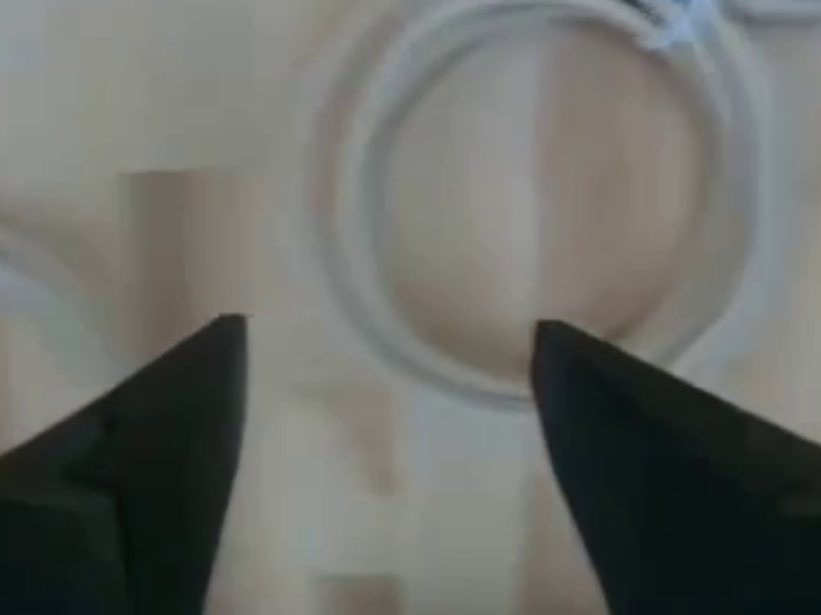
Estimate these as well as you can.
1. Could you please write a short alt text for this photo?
A blurry close-up of a pale coiled loop on a light patterned surface, with two dark gripper fingers in front.
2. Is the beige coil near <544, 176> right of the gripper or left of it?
right
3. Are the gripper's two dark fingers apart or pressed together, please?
Apart
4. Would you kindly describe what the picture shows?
The picture shows a blurred view from above of a whitish cable-like loop lying on a surface with beige and brown patches, with part of another pale curved item at the left edge and two dark gripper fingers at the bottom.
